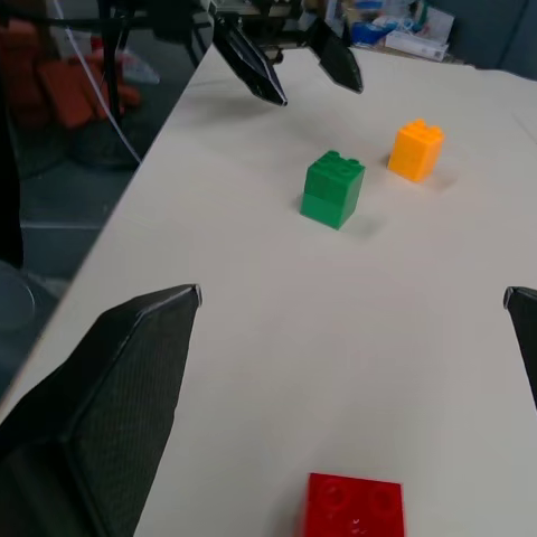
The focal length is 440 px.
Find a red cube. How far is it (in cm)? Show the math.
Position in the image: (355, 507)
Edges: (305, 505), (403, 505)
Size in the image = 403 - 305 = 98 px
Actual size ≈ 3.0 cm
Depth = focal length × actual size / size in the image = 440 × 3.0 / 98 = 13.5 cm
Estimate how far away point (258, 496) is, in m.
0.162
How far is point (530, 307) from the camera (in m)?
0.091
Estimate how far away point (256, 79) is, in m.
0.329
